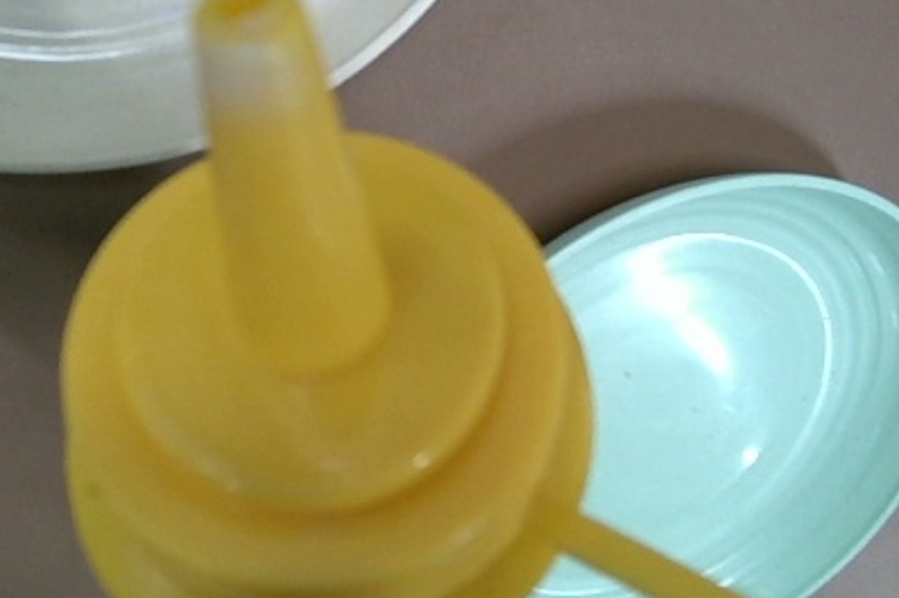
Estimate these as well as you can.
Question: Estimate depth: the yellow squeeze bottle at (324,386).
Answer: About 0.098 m

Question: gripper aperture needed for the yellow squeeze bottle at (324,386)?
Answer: About 0.066 m

